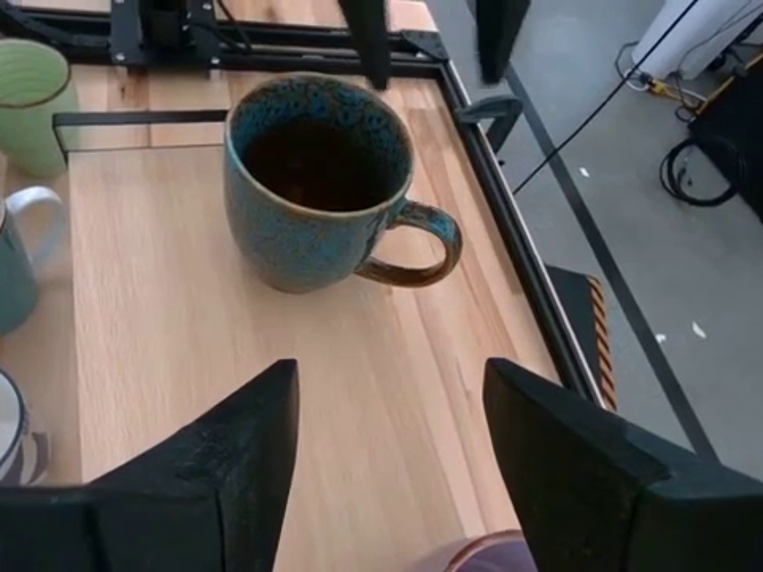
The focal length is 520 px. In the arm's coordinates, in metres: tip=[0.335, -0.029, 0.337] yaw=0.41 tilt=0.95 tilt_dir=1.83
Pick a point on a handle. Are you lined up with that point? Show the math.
Handle: at (418, 215)
Spot straight below the gripper: (292, 526)
Error right in the image ≈ 0.046 m
Error up in the image ≈ 0.139 m
Image right, in the arm's axes = (cos(yaw), sin(yaw)) = (cos(0.41), sin(0.41)) = (0.917, 0.399)
Image up, in the arm's axes = (-sin(yaw), cos(yaw)) = (-0.399, 0.917)
Move = error right × image right + error up × image up = 0.046 × (0.917, 0.399) + 0.139 × (-0.399, 0.917) = (-0.013, 0.146) m
Goal = tip + move = (0.335, -0.029) + (-0.013, 0.146) = (0.322, 0.117) m
Length of the move = √((-0.013)² + 0.146²) = 0.147 m
Lined up (within 0.02 m)? 0.147 ≥ 0.02, so no
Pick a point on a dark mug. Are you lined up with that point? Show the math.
Dark mug: at (318, 145)
Spot straight below the gripper: (292, 526)
Error right in the image ≈ -0.008 m (measured in the arm's xy plane; from this camera angle, the point appears right of the landing spot)
Error up in the image ≈ 0.192 m
Image right, in the arm's axes = (cos(yaw), sin(yaw)) = (cos(0.41), sin(0.41)) = (0.917, 0.399)
Image up, in the arm's axes = (-sin(yaw), cos(yaw)) = (-0.399, 0.917)
Move = error right × image right + error up × image up = -0.008 × (0.917, 0.399) + 0.192 × (-0.399, 0.917) = (-0.084, 0.173) m
Goal = tip + move = (0.335, -0.029) + (-0.084, 0.173) = (0.251, 0.144) m
Length of the move = √((-0.084)² + 0.173²) = 0.192 m
Lined up (within 0.02 m)? 0.192 ≥ 0.02, so no
